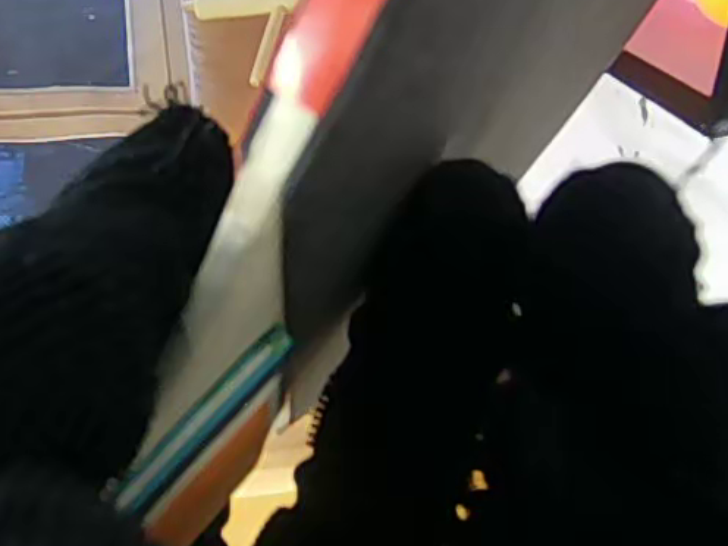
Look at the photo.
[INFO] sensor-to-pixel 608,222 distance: 108 millimetres.
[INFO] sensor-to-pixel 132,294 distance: 72 millimetres.
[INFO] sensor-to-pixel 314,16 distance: 79 millimetres.
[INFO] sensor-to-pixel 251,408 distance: 100 millimetres.
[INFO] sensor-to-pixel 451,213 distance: 109 millimetres.
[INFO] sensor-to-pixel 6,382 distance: 62 millimetres.
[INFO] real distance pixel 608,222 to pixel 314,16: 50 millimetres.
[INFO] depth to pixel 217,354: 88 millimetres.
